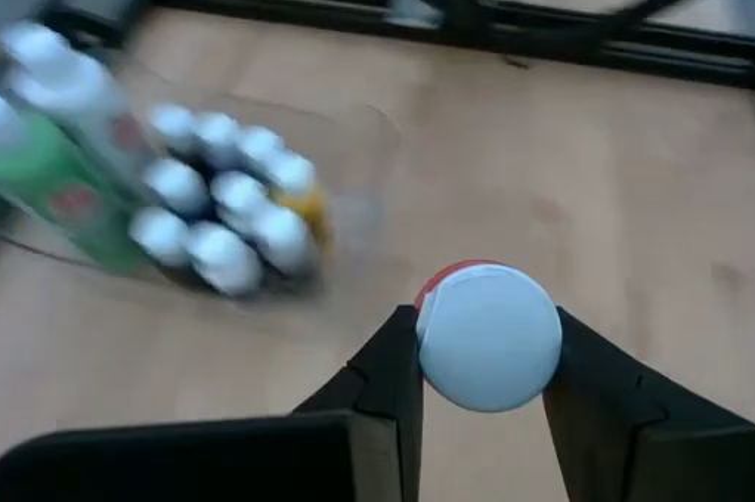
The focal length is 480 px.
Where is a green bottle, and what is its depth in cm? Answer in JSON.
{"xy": [22, 155], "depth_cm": 26.8}
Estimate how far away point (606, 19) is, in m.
0.518
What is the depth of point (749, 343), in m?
0.398
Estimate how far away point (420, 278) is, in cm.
40.2
